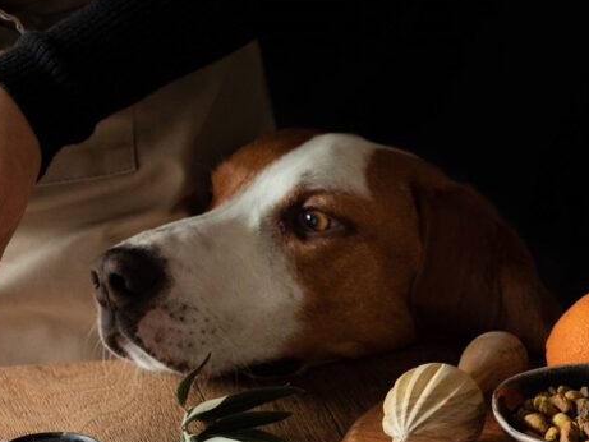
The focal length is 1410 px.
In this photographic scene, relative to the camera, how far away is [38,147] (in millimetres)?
1336

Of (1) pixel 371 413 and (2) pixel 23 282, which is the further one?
(2) pixel 23 282

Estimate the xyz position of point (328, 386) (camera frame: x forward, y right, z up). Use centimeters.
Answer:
(142, 3, -17)

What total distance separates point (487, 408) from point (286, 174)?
35 centimetres

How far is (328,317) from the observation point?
1.46 m

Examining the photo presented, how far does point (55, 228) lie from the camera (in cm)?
163

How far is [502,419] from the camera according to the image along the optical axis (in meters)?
1.15

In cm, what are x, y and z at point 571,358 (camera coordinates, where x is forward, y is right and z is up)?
(133, 26, -13)

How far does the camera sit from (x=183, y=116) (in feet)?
5.40

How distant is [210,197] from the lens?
1.63 metres

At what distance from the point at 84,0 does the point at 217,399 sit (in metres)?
0.53

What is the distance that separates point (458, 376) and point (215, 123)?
23.5 inches

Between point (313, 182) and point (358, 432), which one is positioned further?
point (313, 182)

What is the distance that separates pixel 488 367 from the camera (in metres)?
1.34

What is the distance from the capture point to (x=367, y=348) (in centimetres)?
149

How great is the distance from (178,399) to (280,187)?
0.30 meters

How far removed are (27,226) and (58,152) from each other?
149 mm

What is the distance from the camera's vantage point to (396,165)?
153cm

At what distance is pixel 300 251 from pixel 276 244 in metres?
0.03

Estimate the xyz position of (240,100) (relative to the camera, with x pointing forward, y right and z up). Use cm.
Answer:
(173, -7, 15)
